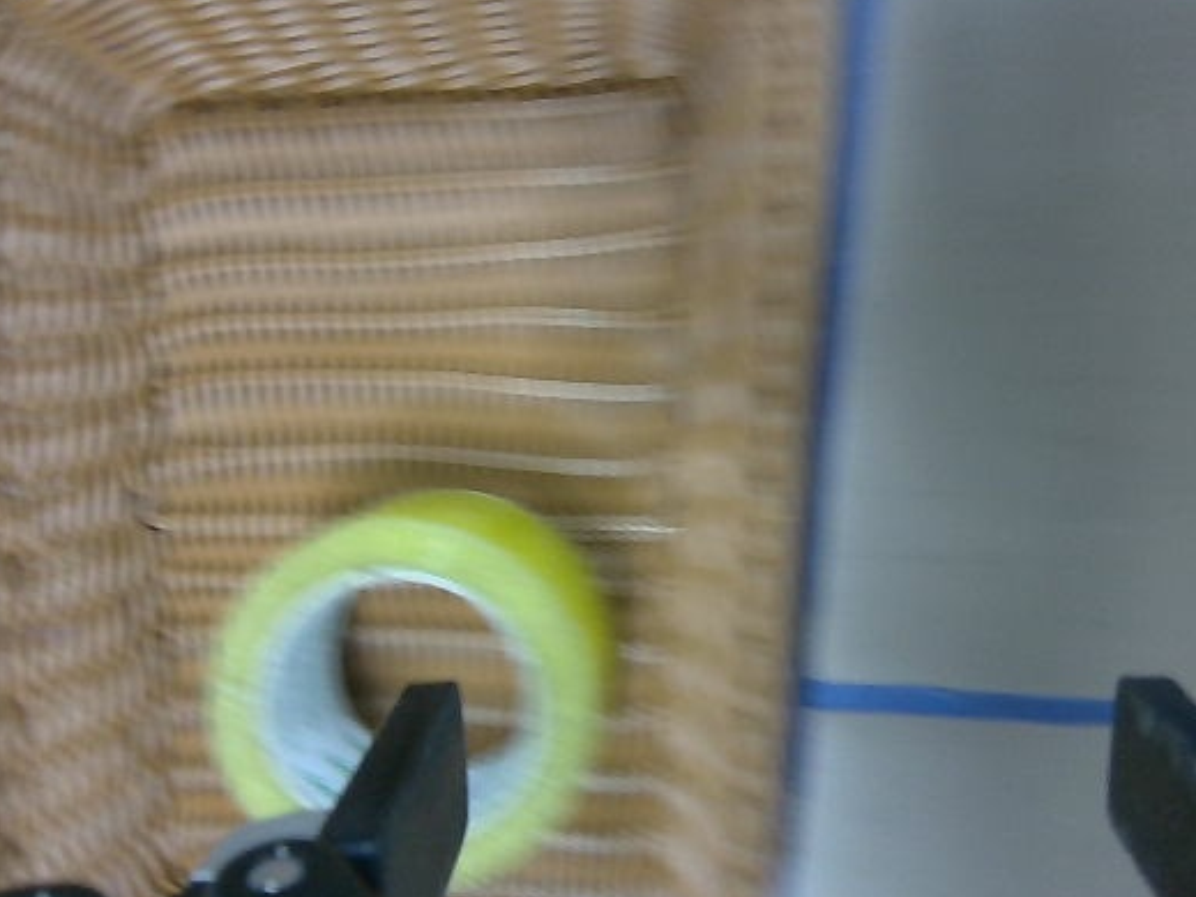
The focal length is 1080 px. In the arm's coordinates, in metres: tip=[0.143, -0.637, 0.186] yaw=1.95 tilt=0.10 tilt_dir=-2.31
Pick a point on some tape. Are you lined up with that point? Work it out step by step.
Tape: at (286, 732)
Spot straight below the gripper: (785, 528)
Gap right in the image ≈ -0.151 m
Gap up in the image ≈ -0.065 m
Image right, in the arm's axes = (cos(yaw), sin(yaw)) = (cos(1.95), sin(1.95)) = (-0.370, 0.929)
Image up, in the arm's axes = (-sin(yaw), cos(yaw)) = (-0.929, -0.370)
Move = gap right · image right + gap up · image up = -0.151 · (-0.370, 0.929) + (-0.065) · (-0.929, -0.370) = (0.116, -0.116) m
Target = tip + move = (0.143, -0.637) + (0.116, -0.116) = (0.259, -0.753) m
Length of the move = √(0.116² + (-0.116)²) = 0.164 m
Lined up (within 0.02 m)? 0.164 ≥ 0.02, so no
